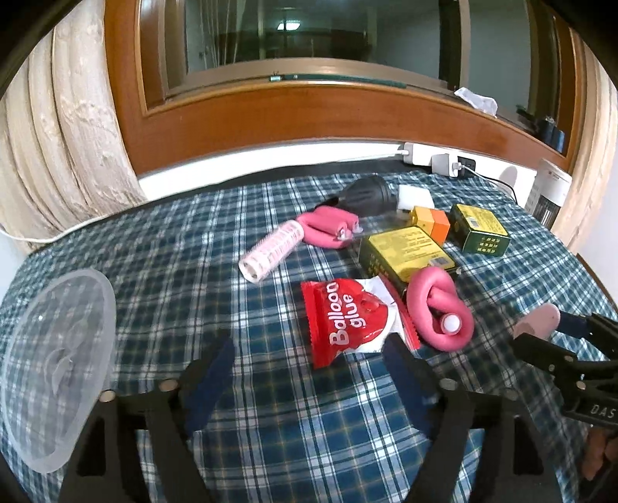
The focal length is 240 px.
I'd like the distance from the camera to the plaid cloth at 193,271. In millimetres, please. Close to 220 mm.
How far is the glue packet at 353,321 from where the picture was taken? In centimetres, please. Approximately 15.0 cm.
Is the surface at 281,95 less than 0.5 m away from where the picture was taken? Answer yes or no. Yes
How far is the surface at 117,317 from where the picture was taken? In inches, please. Close to 6.9 in.
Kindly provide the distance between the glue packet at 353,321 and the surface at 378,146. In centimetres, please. Just about 40.2 cm.
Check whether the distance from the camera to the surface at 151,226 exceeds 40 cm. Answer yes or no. No
